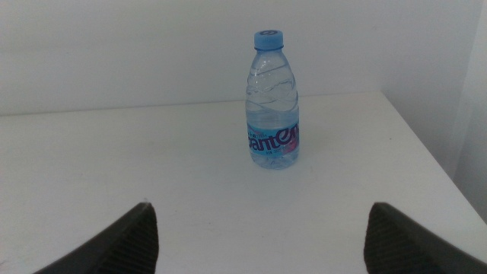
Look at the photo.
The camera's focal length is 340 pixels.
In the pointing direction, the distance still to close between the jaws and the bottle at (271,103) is 11.1 in.
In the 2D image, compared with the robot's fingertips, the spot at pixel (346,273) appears lower.
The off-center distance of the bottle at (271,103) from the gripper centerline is 0.9 in to the right.
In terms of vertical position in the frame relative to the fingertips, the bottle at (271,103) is further up.
